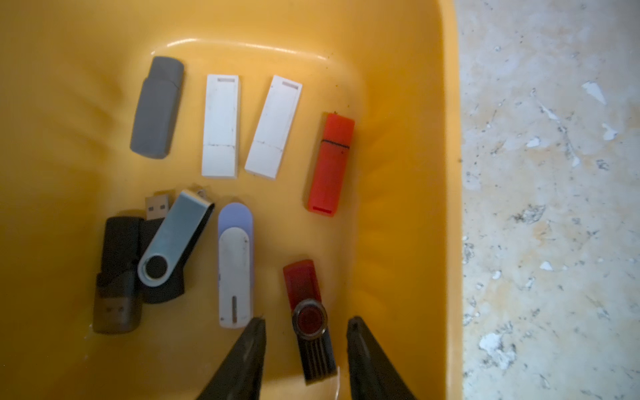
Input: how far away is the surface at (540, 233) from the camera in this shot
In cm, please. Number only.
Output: 14.3
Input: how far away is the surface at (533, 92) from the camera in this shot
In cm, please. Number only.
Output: 15.5
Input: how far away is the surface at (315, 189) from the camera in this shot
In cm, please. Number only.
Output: 12.8
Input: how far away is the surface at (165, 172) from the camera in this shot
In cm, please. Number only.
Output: 12.7
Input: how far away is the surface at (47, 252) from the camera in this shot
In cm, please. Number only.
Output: 10.0
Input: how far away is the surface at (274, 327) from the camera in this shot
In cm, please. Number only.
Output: 12.2
